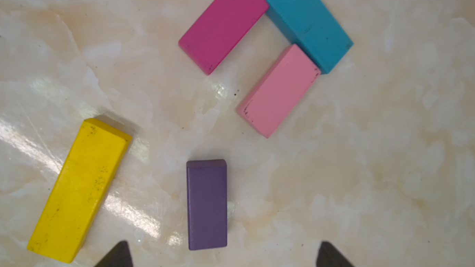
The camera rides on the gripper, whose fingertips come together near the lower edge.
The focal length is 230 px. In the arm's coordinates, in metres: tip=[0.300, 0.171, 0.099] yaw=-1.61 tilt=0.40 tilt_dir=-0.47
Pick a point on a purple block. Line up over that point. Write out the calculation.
Purple block: pixel (206, 172)
Spot straight below the gripper: (212, 192)
Offset right in the image ≈ -0.004 m
Offset up in the image ≈ 0.014 m
Image right, in the arm's axes = (cos(yaw), sin(yaw)) = (cos(-1.61), sin(-1.61)) = (-0.039, -0.999)
Image up, in the arm's axes = (-sin(yaw), cos(yaw)) = (0.999, -0.039)
Move = offset right × image right + offset up × image up = -0.004 × (-0.039, -0.999) + 0.014 × (0.999, -0.039) = (0.014, 0.003) m
New position = tip + move = (0.300, 0.171) + (0.014, 0.003) = (0.314, 0.174) m
Length of the move = √(0.014² + 0.003²) = 0.014 m
Already lined up (within 0.02 m)? 0.014 < 0.02, so yes
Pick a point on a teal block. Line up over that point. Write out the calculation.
Teal block: pixel (298, 11)
Spot straight below the gripper: (212, 192)
Offset right in the image ≈ 0.060 m
Offset up in the image ≈ 0.120 m
Image right, in the arm's axes = (cos(yaw), sin(yaw)) = (cos(-1.61), sin(-1.61)) = (-0.039, -0.999)
Image up, in the arm's axes = (-sin(yaw), cos(yaw)) = (0.999, -0.039)
Move = offset right × image right + offset up × image up = 0.060 × (-0.039, -0.999) + 0.120 × (0.999, -0.039) = (0.118, -0.065) m
New position = tip + move = (0.300, 0.171) + (0.118, -0.065) = (0.418, 0.106) m
Length of the move = √(0.118² + (-0.065)²) = 0.135 m
Already lined up (within 0.02 m)? 0.135 ≥ 0.02, so no
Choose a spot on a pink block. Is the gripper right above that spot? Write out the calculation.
Pink block: pixel (238, 7)
Spot straight below the gripper: (212, 192)
Offset right in the image ≈ 0.017 m
Offset up in the image ≈ 0.120 m
Image right, in the arm's axes = (cos(yaw), sin(yaw)) = (cos(-1.61), sin(-1.61)) = (-0.039, -0.999)
Image up, in the arm's axes = (-sin(yaw), cos(yaw)) = (0.999, -0.039)
Move = offset right × image right + offset up × image up = 0.017 × (-0.039, -0.999) + 0.120 × (0.999, -0.039) = (0.119, -0.022) m
New position = tip + move = (0.300, 0.171) + (0.119, -0.022) = (0.419, 0.149) m
Length of the move = √(0.119² + (-0.022)²) = 0.121 m
Lined up (within 0.02 m)? 0.121 ≥ 0.02, so no
